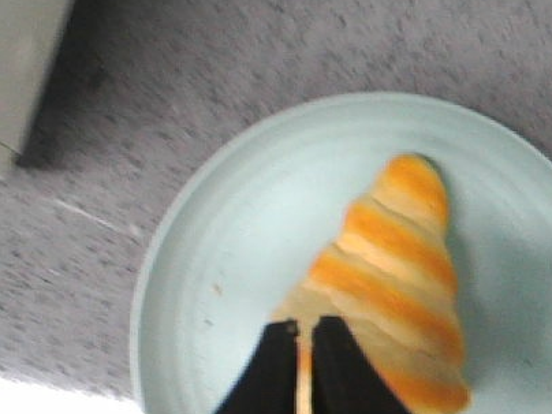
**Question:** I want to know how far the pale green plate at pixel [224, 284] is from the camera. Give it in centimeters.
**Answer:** ~29.7 cm

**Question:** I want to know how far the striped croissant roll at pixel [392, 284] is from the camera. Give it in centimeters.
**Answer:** ~25.9 cm

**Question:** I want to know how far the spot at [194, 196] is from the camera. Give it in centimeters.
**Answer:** ~28.2 cm

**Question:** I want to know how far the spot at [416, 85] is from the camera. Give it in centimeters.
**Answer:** ~31.3 cm

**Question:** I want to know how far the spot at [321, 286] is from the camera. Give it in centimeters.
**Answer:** ~26.8 cm

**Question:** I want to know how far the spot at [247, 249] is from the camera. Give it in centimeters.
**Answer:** ~29.9 cm

